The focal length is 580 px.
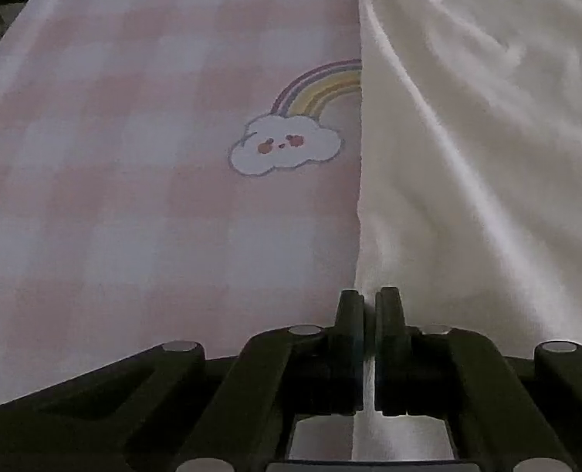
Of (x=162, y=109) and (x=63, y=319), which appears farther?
(x=162, y=109)

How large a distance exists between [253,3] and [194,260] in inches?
5.73

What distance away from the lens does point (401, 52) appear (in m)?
0.228

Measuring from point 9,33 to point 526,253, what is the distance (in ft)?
0.947

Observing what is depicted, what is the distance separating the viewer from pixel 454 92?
0.215m

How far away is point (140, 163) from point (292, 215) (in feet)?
0.220

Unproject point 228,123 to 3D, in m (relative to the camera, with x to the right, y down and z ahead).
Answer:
(-0.025, -0.044, 0.227)

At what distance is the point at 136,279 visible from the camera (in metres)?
0.193

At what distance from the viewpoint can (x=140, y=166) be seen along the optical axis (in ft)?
0.722

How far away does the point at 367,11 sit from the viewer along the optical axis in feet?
0.785

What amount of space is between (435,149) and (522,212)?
0.038 meters

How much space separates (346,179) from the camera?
0.673 feet

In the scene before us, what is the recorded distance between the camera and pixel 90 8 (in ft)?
0.947

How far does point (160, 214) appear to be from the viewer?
20.7 cm

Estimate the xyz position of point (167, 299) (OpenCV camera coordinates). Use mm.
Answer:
(-41, 21, 188)

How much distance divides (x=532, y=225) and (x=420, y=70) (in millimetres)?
81

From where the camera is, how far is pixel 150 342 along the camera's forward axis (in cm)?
18.0

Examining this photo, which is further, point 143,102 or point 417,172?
point 143,102

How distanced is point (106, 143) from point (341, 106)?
98 millimetres

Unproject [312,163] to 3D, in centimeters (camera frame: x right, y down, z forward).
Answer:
(0.8, -2.6, 21.1)

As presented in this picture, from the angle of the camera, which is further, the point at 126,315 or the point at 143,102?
the point at 143,102
